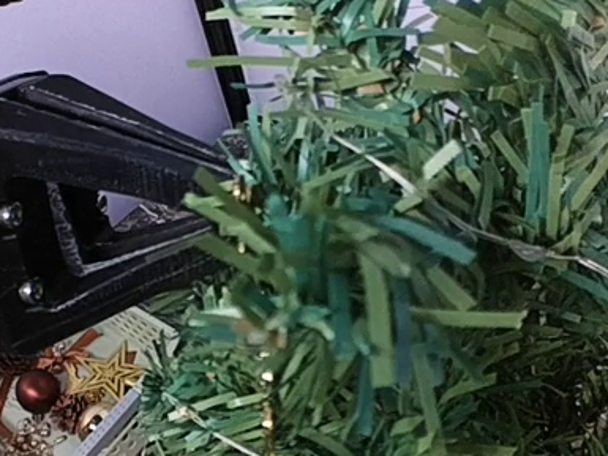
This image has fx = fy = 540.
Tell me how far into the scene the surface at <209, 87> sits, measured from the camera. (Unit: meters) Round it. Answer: 0.84 m.
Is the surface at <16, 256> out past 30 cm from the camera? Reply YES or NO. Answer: NO.
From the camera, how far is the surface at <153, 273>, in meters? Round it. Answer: 0.13 m.
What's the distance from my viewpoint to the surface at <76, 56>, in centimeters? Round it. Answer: 63 cm.
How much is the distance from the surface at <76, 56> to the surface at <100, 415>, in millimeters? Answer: 451 mm.
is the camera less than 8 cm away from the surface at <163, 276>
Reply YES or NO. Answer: NO.
